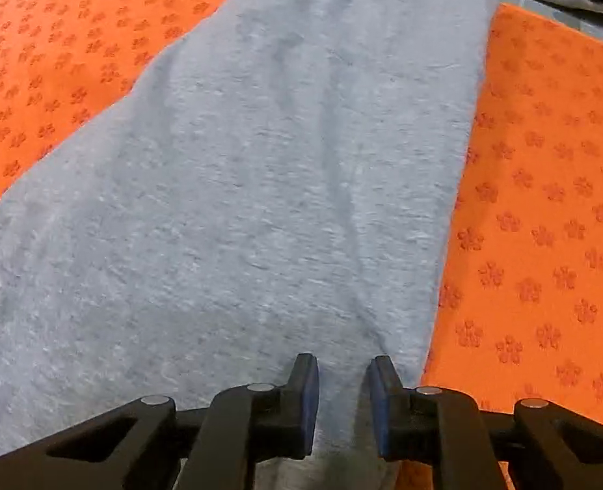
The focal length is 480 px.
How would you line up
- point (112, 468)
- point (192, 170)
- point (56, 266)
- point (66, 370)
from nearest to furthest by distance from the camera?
point (112, 468)
point (66, 370)
point (56, 266)
point (192, 170)

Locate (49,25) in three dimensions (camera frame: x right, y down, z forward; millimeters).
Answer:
(-193, -163, 301)

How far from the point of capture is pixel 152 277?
0.571ft

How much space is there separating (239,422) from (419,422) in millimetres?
36

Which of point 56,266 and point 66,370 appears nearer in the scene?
point 66,370

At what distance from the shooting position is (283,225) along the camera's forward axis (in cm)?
18.9

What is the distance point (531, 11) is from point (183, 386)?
1.083ft

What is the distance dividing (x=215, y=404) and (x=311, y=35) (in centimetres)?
20.9

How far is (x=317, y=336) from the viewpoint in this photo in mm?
166

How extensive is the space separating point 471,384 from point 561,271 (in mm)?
68

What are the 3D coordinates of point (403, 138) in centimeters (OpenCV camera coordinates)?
(4.5, -4.8, 21.1)

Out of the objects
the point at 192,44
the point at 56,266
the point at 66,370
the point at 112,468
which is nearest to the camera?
the point at 112,468

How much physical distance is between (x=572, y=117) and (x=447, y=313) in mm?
149

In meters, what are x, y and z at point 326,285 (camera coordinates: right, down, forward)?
(0.009, 0.015, 0.176)

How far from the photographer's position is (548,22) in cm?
28.7

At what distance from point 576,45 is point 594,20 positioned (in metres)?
0.056

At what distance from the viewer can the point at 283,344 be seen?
16.5cm

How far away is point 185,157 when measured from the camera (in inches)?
7.87

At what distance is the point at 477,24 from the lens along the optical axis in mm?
236

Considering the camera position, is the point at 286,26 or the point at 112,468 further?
the point at 286,26

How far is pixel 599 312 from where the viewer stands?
17.8 cm

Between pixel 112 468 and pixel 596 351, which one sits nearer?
pixel 112 468

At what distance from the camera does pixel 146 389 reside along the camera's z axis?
15.4cm
